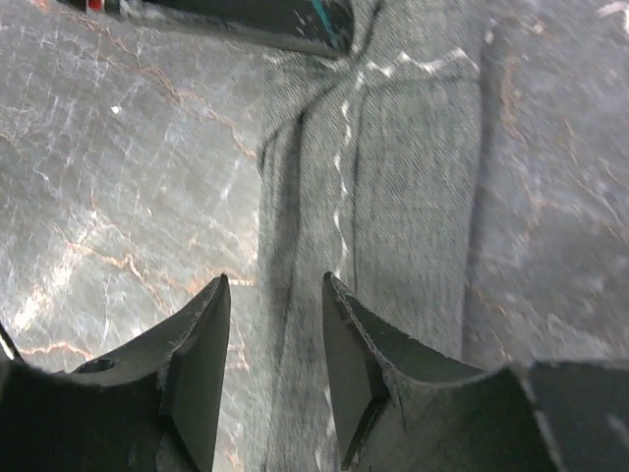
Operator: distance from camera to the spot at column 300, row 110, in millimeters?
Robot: 173
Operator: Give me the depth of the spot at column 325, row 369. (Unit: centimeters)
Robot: 18.1
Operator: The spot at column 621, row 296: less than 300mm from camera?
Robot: Yes.
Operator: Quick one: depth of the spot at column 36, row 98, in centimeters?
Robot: 23.7
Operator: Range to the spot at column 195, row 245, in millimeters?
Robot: 207
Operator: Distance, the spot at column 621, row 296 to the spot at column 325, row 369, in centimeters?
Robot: 11.0
